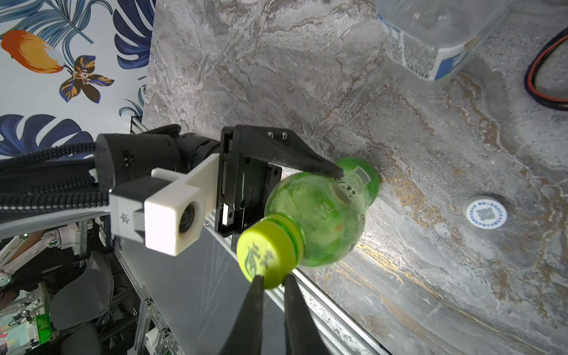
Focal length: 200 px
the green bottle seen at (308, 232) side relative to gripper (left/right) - Right
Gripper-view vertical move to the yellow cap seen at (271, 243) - Up
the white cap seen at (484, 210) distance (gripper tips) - 0.238m
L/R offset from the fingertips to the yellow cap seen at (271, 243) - 0.003m to the left
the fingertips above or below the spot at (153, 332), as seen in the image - Above
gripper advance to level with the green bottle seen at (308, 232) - 0.029m
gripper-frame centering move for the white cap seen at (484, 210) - 0.212m to the right, 0.033m down
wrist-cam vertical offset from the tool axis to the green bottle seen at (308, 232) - 0.006m up
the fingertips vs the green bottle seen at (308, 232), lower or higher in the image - Lower
